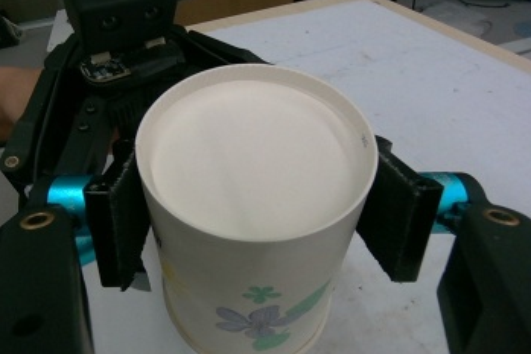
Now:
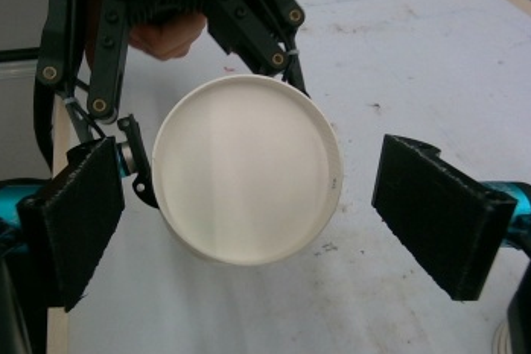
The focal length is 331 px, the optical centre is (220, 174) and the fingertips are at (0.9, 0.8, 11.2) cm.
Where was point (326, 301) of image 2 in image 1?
[332, 345]
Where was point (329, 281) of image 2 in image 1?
[332, 324]
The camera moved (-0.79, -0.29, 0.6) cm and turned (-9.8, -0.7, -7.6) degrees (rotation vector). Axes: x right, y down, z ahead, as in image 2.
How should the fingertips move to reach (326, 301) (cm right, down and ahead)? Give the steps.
In image 1: (332, 345)
Lens distortion: small
With the camera's turn undone = (332, 345) rotated by (9.8, 0.7, 7.6) degrees = (310, 291)
Disparity in x = 310 - 326 = -16 px
Pixels from centre = 310 - 220 = 90 px
Depth = (focal length × move right - pixels from centre × move ahead) / disparity = (331 × (-0.79) - 90 × 0.6) / (-16) = (-261.49 - 54) / (-16) = -315.49 / (-16) = 19.7 cm
Right of the camera = (x - centre x) × depth / focal length = (326 - 220) × 19.7 / 331 = 6.3 cm
Down from the camera = (y - centre y) × depth / focal length = (301 - 174) × 19.7 / 331 = 7.6 cm
From the fingertips = (right, down, depth) - fingertips = (6.3, 7.6, 19.7) - (0.9, 0.8, 11.2) = (5.4, 6.8, 8.5) cm
Is that point where the fingertips would close? no
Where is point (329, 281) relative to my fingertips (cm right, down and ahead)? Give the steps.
In image 1: (332, 324)
Lens distortion: small
With the camera's turn undone = (332, 324) rotated by (9.8, 0.7, 7.6) degrees = (313, 273)
Disparity in x = 313 - 329 = -16 px
Pixels from centre = 313 - 220 = 93 px
Depth = (focal length × move right - pixels from centre × move ahead) / disparity = (331 × (-0.79) - 93 × 0.6) / (-16) = (-261.49 - 55.8) / (-16) = -317.29 / (-16) = 19.8 cm
Right of the camera = (x - centre x) × depth / focal length = (329 - 220) × 19.8 / 331 = 6.5 cm
Down from the camera = (y - centre y) × depth / focal length = (281 - 174) × 19.8 / 331 = 6.4 cm
From the fingertips = (right, down, depth) - fingertips = (6.5, 6.4, 19.8) - (0.9, 0.8, 11.2) = (5.6, 5.6, 8.6) cm
Is that point where the fingertips would close? no
